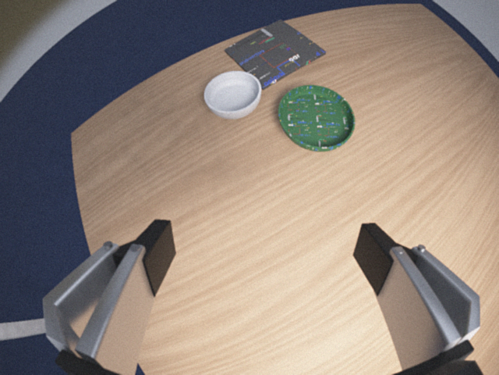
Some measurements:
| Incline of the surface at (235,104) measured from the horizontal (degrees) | 0 |
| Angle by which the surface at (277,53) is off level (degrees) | 9 |
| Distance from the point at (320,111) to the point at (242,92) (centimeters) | 15 |
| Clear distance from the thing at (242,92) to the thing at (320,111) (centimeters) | 4 |
